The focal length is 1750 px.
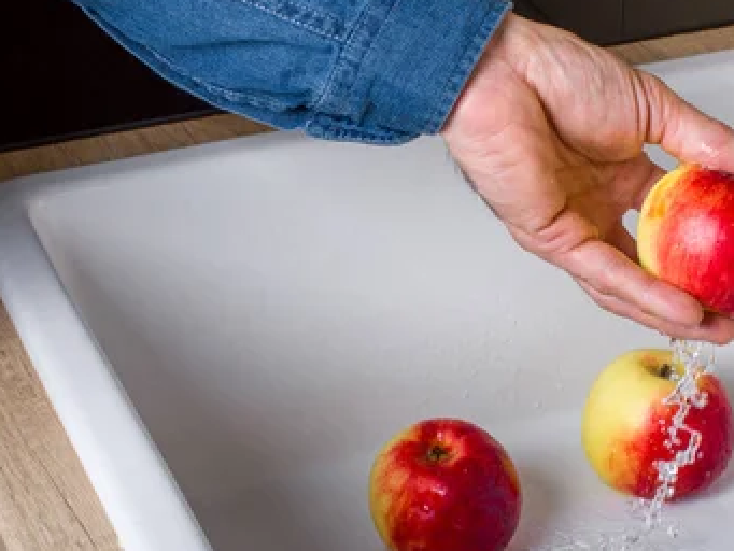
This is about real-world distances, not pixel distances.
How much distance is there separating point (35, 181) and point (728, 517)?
1.42 feet

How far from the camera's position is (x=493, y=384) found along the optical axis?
3.53 feet

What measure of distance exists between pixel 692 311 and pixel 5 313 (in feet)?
1.12

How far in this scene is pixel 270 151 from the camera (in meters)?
1.01

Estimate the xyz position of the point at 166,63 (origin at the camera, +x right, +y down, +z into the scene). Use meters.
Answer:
(-0.10, -0.11, 0.88)

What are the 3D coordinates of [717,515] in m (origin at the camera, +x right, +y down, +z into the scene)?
(0.20, 0.14, 0.99)

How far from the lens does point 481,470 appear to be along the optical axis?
0.93m

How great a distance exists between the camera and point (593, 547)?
966mm

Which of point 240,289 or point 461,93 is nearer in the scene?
point 461,93

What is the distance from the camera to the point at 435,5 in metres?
0.83

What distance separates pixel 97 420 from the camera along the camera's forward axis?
76 cm

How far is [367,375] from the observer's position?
1.06 meters

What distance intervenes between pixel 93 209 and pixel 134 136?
0.26 ft

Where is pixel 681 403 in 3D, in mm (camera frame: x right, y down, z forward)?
(173, 70, 957)

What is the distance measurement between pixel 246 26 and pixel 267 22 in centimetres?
1

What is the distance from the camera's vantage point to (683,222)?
85 centimetres

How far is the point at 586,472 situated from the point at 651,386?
3.4 inches

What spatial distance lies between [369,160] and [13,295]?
0.26 metres

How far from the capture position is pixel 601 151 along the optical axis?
3.03 ft

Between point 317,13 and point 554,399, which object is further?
point 554,399

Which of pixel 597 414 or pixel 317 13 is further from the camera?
pixel 597 414
